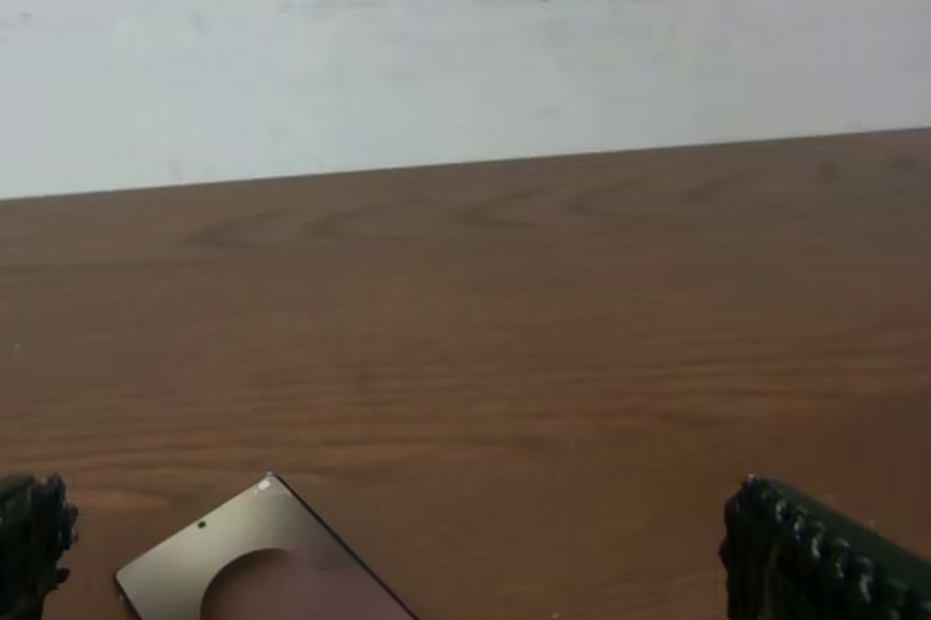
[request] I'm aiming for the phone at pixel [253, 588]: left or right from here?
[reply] Left
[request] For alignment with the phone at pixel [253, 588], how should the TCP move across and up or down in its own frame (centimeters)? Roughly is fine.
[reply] Left by 5 centimeters / down by 16 centimeters
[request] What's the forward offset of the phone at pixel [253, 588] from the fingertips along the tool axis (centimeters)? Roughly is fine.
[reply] 12 centimeters
